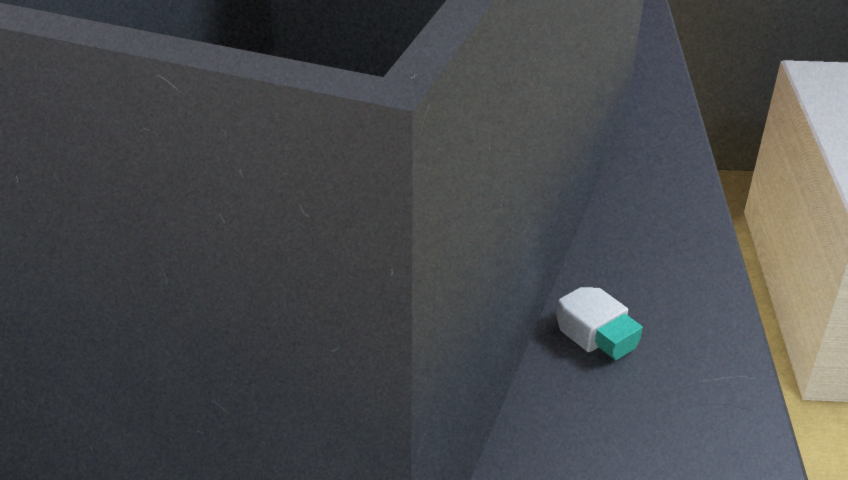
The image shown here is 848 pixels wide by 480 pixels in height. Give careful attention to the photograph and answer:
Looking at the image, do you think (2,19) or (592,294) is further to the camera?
(592,294)

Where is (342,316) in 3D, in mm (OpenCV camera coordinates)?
(-19, 17, 241)

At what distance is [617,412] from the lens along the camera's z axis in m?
0.370

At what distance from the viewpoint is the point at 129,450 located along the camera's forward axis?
30.6 cm

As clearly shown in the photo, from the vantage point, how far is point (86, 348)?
28.4 cm

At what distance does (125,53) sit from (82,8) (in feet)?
0.678

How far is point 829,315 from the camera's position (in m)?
1.468

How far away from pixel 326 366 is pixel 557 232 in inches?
6.67

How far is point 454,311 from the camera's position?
0.888 feet

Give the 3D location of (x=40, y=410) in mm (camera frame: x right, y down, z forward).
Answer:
(-112, 50, 311)

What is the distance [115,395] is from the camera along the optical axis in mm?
292

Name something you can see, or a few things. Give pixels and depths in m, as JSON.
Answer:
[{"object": "plug", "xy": [598, 322], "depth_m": 0.388}]

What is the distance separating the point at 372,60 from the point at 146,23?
0.136 meters

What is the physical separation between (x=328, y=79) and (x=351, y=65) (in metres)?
0.353

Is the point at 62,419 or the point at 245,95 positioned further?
the point at 62,419

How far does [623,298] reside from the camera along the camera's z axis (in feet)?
1.370

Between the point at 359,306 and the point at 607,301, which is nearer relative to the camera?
the point at 359,306

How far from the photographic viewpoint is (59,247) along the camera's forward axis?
263 millimetres
